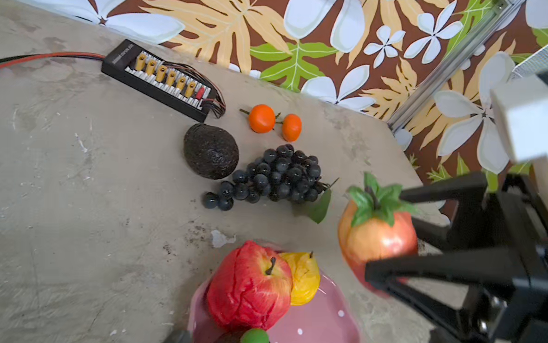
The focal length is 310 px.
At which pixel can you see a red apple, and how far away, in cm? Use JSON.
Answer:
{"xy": [249, 287], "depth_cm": 26.0}

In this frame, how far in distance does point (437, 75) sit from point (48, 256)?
2.791 feet

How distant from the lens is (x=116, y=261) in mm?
301

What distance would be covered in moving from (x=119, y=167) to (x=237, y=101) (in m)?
0.237

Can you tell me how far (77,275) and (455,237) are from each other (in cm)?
30.4

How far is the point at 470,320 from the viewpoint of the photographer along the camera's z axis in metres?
0.164

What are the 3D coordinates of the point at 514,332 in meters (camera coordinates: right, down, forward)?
(0.125, 0.078, 0.148)

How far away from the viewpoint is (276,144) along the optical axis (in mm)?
523

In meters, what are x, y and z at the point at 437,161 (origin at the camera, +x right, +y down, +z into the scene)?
(0.436, -0.024, 0.782)

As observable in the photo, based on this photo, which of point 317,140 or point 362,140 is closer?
point 317,140

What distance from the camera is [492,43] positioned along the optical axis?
69.6 centimetres

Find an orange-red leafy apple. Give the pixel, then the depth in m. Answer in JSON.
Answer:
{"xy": [376, 233], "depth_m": 0.183}

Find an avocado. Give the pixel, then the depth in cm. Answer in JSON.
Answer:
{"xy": [210, 152], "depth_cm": 36.7}

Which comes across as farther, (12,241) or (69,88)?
(69,88)

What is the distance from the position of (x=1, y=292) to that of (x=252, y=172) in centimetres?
24.7

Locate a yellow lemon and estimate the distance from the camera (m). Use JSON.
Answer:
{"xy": [303, 277], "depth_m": 0.315}

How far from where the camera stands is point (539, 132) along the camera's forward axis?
126mm

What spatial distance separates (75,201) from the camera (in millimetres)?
315

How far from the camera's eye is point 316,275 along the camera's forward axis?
12.76 inches

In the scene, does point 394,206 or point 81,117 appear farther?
point 81,117

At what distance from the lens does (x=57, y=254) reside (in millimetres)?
283
